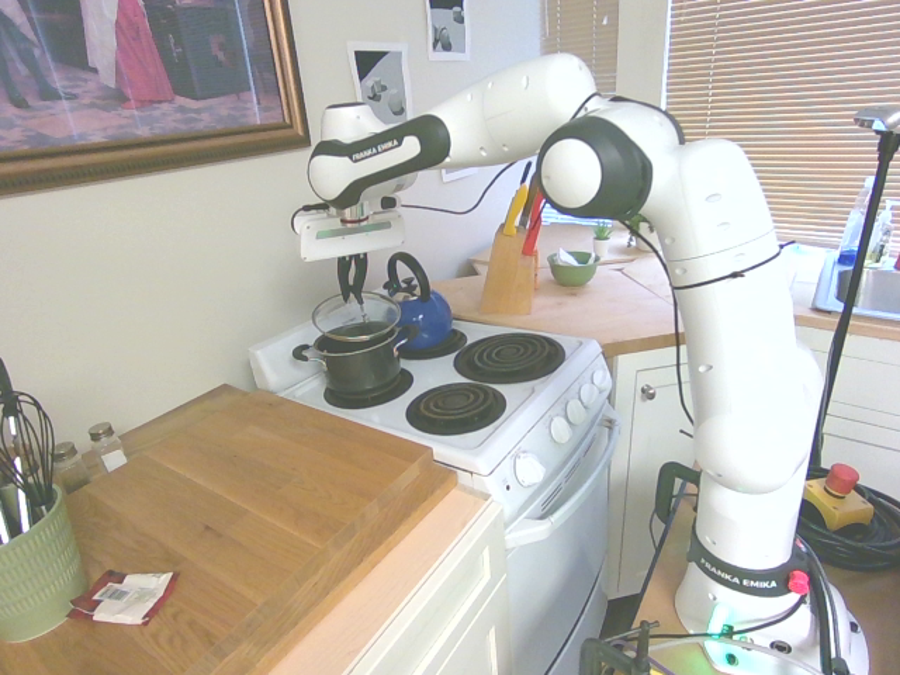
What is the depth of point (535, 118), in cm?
63.7
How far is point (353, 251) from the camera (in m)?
1.013
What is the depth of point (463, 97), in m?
0.692
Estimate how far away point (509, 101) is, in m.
0.645
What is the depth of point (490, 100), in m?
0.662
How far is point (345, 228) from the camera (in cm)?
98.6
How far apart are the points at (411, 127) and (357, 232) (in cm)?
32.5
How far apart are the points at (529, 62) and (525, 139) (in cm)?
8.4
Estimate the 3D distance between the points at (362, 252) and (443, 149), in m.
0.371
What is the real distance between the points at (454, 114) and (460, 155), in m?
0.049
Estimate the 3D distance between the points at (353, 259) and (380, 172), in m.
0.302
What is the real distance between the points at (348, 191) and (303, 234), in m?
0.188
